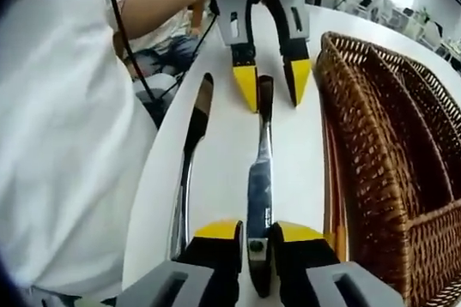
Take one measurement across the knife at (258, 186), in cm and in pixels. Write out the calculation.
True size ≈ 1.8 cm
Edges: (248, 186), (271, 186)
Apparent size = 271 − 248 = 23 px
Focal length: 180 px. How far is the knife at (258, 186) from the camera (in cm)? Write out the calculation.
Depth = focal length × true size / apparent size = 180 × 1.8 / 23 = 14.1 cm
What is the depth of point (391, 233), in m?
0.079
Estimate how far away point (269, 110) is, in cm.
19.4
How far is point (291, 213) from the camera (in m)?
0.134
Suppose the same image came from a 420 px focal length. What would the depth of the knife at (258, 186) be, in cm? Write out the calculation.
Depth = focal length × true size / apparent size = 420 × 1.8 / 23 = 32.9 cm
